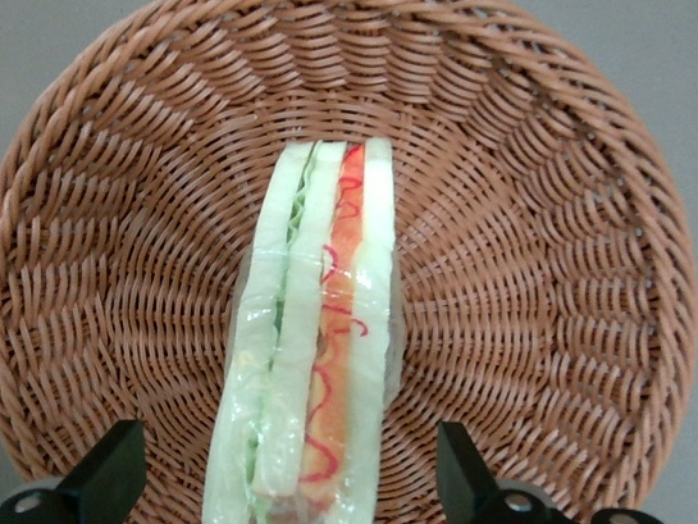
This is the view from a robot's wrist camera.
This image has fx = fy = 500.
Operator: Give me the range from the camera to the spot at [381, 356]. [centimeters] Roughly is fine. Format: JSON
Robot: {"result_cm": 15}
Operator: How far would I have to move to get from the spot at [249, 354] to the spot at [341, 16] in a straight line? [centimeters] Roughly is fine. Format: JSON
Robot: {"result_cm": 13}
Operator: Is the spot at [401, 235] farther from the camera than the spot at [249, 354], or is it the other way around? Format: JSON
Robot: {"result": "spot at [401, 235]"}
